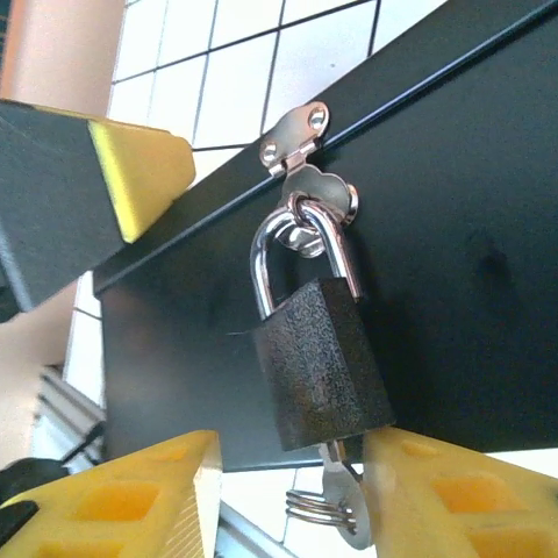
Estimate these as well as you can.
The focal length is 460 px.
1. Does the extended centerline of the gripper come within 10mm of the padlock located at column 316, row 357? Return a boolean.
False
